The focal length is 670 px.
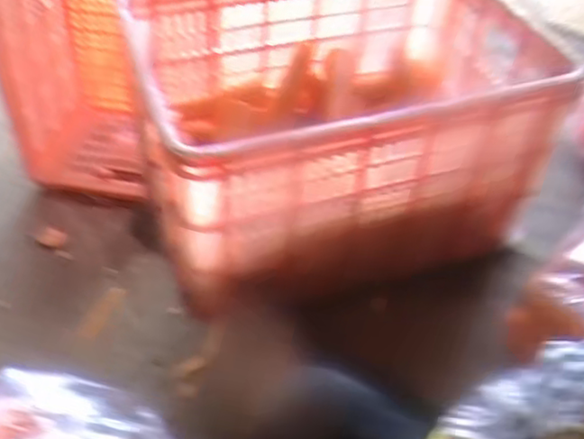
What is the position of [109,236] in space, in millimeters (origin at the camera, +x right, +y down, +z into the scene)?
(-349, 33, 1279)

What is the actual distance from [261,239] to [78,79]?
0.815 meters

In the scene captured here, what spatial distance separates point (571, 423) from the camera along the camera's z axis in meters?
0.351

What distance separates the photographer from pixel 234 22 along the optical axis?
890mm

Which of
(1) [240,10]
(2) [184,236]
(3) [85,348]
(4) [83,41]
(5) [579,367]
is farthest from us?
(4) [83,41]

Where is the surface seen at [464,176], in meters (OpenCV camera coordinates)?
(0.207, -0.052, 0.810)

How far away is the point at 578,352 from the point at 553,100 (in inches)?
17.07

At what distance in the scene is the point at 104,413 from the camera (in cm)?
56.6

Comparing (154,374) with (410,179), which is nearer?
(410,179)

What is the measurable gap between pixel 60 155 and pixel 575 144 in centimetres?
94.1

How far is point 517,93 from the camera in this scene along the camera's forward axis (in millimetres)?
711

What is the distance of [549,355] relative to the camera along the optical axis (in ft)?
1.325

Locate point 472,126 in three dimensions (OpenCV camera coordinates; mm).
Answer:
(199, -102, 743)

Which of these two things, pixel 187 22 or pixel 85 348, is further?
pixel 85 348

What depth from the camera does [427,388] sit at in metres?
0.959

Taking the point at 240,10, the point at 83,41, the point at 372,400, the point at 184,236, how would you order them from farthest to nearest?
the point at 83,41, the point at 240,10, the point at 184,236, the point at 372,400

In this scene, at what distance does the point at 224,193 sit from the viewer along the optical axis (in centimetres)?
67.9

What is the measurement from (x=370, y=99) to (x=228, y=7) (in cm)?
31.2

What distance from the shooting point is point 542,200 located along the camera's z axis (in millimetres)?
978

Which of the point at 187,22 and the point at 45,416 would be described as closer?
the point at 45,416

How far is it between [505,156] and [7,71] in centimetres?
89.9

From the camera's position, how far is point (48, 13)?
1234mm

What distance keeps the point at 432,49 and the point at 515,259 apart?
0.333 m
